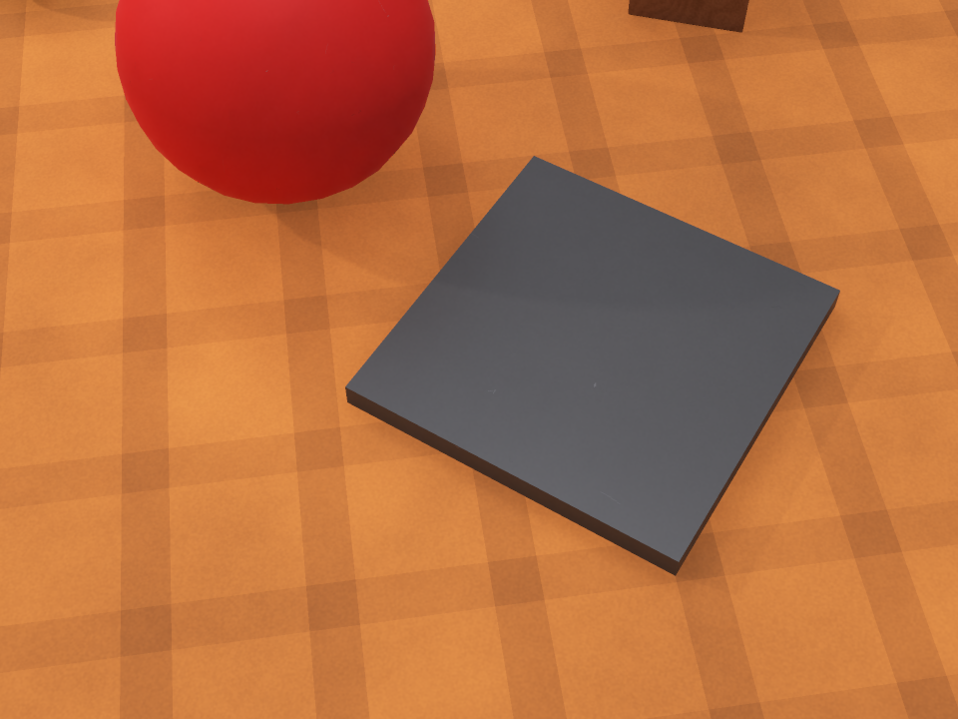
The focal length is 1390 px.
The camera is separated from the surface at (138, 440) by three hundred seven millimetres.
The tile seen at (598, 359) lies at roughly three hundred twelve millimetres from the camera.
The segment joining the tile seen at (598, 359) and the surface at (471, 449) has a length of thirty-seven millimetres.
